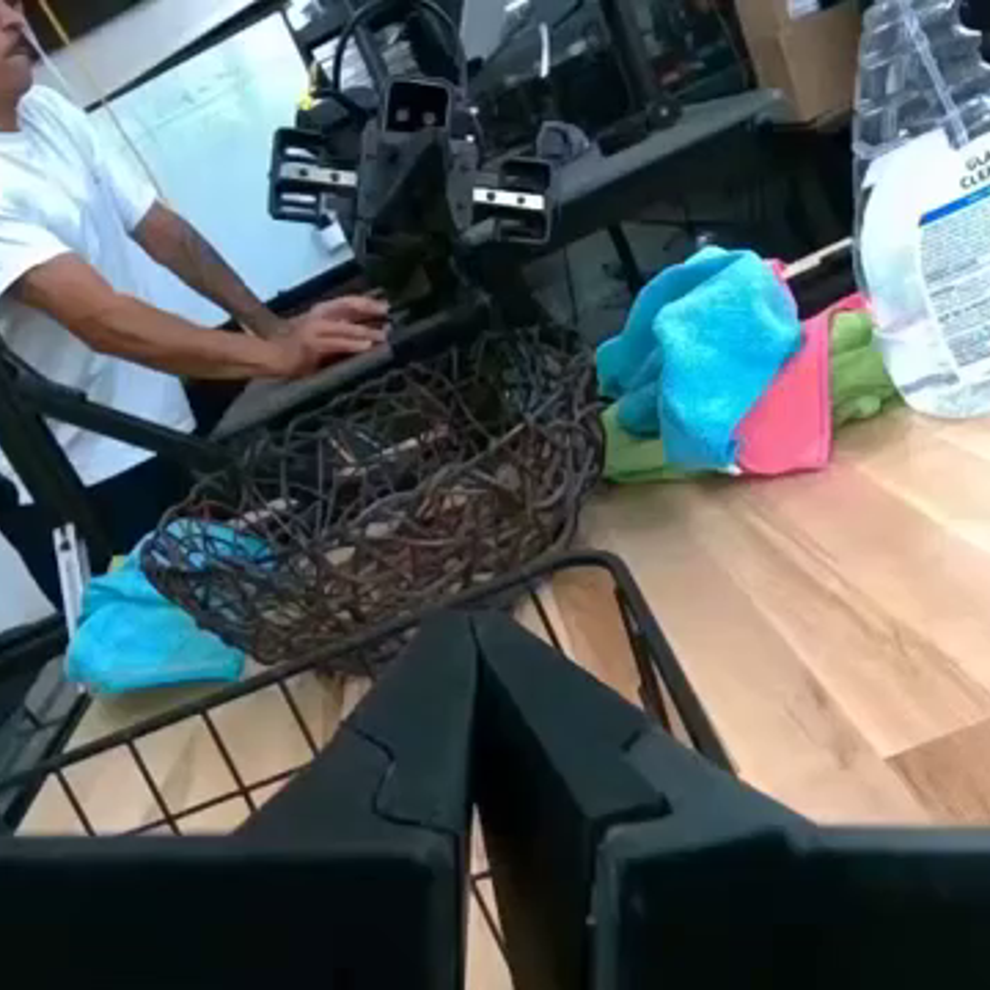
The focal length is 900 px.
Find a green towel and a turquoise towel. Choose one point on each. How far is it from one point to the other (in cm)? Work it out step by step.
Green towel: at (862, 389), depth ≈ 52.6 cm
Turquoise towel: at (691, 361), depth ≈ 54.8 cm
Offset across the image ≈ 9.6 cm
Depth offset = 54.8 - 52.6 = 2.2 cm
Straight-line distance = √(offset across the image² + depth offset²) = √(9.6² + 2.2²) = 9.8 cm
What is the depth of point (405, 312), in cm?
67.8
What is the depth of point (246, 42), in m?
3.103
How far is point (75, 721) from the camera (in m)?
0.675
